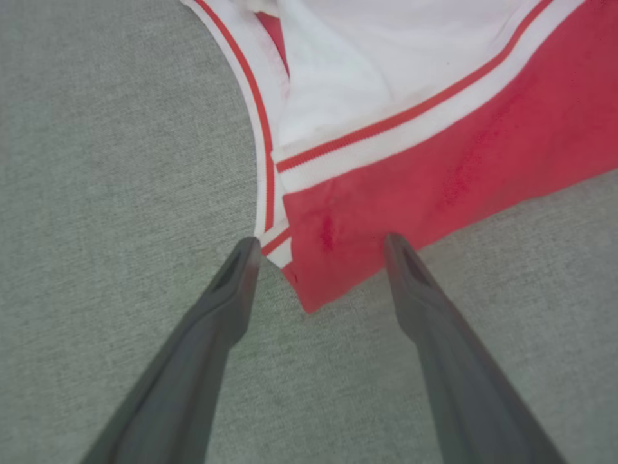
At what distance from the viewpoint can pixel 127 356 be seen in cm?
13.9

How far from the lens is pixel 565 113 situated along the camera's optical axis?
12.3cm

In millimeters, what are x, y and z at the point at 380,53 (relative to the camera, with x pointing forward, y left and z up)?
(138, -33, 81)

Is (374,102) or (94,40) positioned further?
(94,40)

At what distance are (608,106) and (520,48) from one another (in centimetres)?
4.7

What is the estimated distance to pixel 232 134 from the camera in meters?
0.15

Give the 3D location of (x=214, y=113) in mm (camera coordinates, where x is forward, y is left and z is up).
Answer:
(152, 44, 56)

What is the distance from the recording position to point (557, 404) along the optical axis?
0.388ft

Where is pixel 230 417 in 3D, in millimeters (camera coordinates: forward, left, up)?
(132, 31, -74)

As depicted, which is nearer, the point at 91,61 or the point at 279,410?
the point at 279,410

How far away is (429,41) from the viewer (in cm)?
13.7

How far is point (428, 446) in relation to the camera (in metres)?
0.12

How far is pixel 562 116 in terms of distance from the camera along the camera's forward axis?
0.12m

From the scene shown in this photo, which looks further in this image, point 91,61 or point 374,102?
point 91,61

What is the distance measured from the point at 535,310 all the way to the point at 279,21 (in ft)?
0.57

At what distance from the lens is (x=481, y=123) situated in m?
0.13

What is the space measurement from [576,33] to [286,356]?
0.19 metres

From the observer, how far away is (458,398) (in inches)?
2.28

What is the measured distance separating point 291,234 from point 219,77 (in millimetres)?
88

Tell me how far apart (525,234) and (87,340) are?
19.2cm

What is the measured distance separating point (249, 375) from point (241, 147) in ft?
0.32
